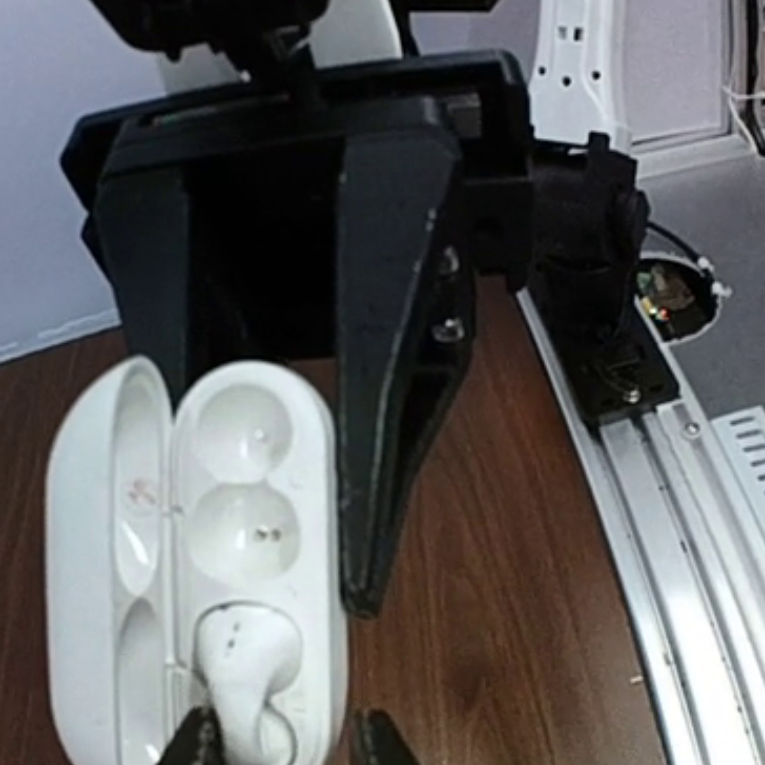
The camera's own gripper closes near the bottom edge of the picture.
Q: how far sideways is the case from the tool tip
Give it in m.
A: left 0.014 meters
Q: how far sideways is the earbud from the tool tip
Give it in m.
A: left 0.006 meters
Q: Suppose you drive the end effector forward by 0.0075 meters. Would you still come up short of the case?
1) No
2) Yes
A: 2
